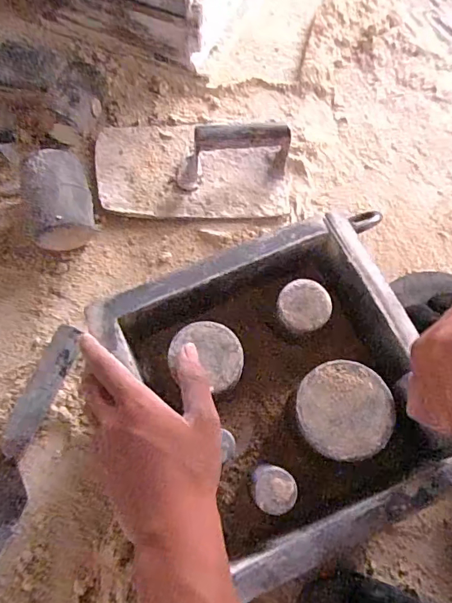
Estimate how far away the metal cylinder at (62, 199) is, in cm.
49.0
